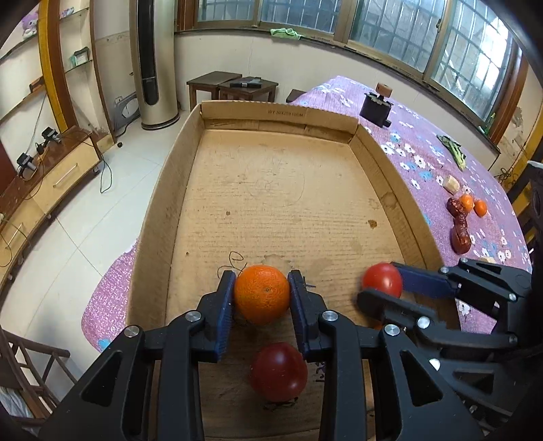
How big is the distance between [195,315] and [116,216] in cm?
126.6

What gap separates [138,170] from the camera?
1.262 metres

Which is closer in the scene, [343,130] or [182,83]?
[343,130]

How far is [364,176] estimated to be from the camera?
21.8 centimetres

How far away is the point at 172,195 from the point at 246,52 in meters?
1.600

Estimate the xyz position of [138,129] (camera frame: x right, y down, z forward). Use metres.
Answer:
(-1.136, -0.867, 1.568)

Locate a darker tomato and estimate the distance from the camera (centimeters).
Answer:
(279, 371), 7.6 centimeters

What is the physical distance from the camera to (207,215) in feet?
0.518

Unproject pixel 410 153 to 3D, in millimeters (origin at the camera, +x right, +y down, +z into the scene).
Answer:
(276, -128, 299)

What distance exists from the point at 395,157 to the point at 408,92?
1.180 m

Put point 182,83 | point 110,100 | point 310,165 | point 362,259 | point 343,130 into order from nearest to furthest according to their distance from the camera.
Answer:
point 362,259 → point 310,165 → point 343,130 → point 110,100 → point 182,83

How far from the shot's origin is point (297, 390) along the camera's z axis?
7.3 cm

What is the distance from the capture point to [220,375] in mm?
94

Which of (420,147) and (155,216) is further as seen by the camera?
(420,147)

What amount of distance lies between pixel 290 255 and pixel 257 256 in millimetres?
23

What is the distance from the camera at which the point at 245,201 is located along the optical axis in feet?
0.556

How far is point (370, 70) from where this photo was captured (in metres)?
0.924

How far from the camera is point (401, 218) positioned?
167 mm

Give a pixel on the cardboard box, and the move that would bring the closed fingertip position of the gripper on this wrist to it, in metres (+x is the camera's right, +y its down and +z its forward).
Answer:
[373, 159], offset (0.131, -0.108, 0.080)
